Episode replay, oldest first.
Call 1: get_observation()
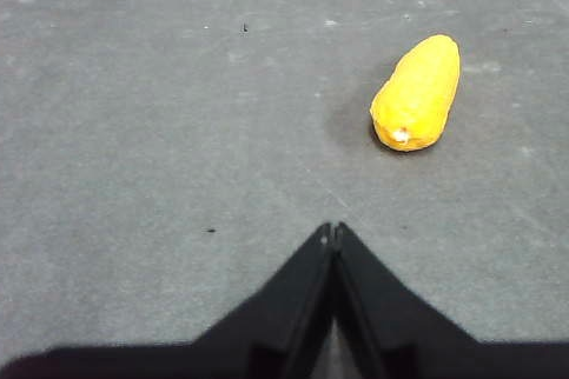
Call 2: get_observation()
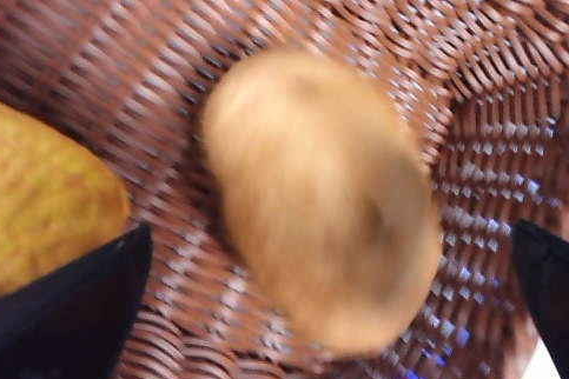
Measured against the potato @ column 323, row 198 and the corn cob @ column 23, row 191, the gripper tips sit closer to the potato.
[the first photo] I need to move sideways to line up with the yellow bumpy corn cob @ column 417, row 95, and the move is 5.2 centimetres right.
